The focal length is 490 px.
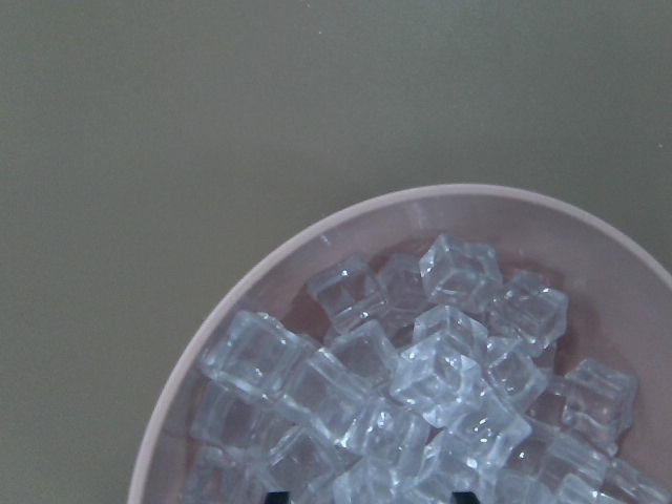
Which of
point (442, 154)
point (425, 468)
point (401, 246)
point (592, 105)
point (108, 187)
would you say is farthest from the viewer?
point (592, 105)

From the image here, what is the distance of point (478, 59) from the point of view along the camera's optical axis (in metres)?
0.269

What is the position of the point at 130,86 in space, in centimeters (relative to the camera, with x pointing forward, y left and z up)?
(22.8, 9.6, 7.9)

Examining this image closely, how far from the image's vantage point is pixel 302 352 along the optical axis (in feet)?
0.542

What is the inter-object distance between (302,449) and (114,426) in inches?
3.76

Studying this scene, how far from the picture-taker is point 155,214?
8.82 inches

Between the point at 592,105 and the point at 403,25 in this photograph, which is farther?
the point at 592,105

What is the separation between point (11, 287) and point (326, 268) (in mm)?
137

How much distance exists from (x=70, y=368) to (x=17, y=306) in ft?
0.114

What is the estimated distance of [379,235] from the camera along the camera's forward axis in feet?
0.620

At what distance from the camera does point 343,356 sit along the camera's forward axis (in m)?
0.178

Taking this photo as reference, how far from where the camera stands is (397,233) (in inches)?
7.41

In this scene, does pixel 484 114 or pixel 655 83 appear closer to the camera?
pixel 484 114

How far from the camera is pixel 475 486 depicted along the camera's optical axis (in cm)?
17.1

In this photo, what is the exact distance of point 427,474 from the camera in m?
0.169

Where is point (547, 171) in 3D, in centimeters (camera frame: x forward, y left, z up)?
(27.0, -11.7, 4.6)

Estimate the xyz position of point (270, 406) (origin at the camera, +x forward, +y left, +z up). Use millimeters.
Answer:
(164, 22, -51)

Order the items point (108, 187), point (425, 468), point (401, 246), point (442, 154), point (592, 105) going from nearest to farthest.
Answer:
1. point (425, 468)
2. point (401, 246)
3. point (108, 187)
4. point (442, 154)
5. point (592, 105)

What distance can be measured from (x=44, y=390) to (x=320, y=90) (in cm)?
18.7

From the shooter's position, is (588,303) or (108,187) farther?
(108,187)

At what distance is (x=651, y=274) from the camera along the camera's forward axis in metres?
0.167

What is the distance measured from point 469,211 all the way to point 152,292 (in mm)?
142
